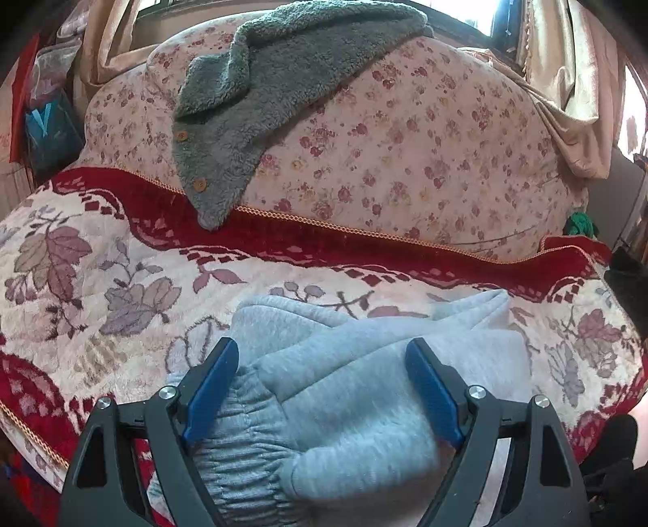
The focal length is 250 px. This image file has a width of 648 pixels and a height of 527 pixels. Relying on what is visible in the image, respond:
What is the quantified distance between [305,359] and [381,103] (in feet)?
1.653

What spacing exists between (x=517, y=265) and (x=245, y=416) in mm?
680

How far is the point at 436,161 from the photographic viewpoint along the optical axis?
0.450m

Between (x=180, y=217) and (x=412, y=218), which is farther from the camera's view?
(x=412, y=218)

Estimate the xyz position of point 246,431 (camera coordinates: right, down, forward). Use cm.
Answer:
(-3.5, 7.3, 9.4)

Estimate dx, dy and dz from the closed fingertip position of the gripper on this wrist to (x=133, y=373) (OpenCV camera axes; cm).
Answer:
(-19.9, 7.1, 6.0)

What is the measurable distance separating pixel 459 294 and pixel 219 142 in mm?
504

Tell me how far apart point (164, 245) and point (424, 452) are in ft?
1.516

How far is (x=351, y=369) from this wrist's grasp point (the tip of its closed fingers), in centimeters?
2.4

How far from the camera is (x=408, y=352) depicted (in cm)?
11.0

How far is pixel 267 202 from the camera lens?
0.443 metres

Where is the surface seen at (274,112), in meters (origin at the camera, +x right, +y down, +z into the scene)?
(-0.085, -0.286, 0.372)

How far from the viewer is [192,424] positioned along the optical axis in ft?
0.201

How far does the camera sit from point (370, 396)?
4.12 inches

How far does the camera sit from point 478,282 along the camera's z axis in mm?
437

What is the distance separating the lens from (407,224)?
468 millimetres

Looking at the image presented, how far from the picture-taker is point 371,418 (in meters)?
0.099

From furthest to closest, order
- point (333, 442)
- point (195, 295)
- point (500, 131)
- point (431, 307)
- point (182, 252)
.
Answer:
point (500, 131)
point (182, 252)
point (431, 307)
point (195, 295)
point (333, 442)

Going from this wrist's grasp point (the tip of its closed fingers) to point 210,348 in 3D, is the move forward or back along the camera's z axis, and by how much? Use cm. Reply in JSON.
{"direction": "forward", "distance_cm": 10.2}

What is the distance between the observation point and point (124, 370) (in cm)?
18.9

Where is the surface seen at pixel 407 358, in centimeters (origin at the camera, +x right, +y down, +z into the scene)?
(4.1, 4.1, 11.0)

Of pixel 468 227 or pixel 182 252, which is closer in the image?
pixel 182 252

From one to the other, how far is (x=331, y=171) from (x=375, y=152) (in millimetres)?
100

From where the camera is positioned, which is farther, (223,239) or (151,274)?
(223,239)

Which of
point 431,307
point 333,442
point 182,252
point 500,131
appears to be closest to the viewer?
point 333,442

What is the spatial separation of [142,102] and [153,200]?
0.939ft

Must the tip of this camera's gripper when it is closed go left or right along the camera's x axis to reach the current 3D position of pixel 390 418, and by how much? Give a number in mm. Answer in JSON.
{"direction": "right", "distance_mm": 31}
